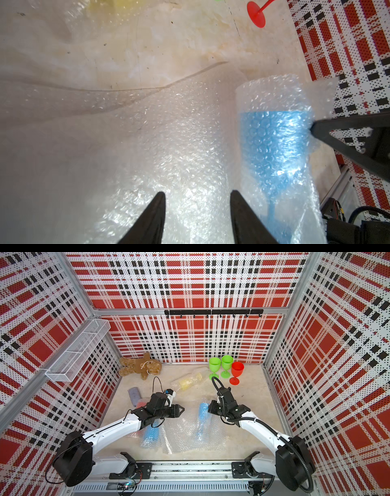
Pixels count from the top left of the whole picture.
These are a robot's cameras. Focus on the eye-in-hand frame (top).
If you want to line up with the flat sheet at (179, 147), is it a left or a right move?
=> Left
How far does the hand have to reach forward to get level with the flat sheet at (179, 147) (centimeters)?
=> 10.2 cm
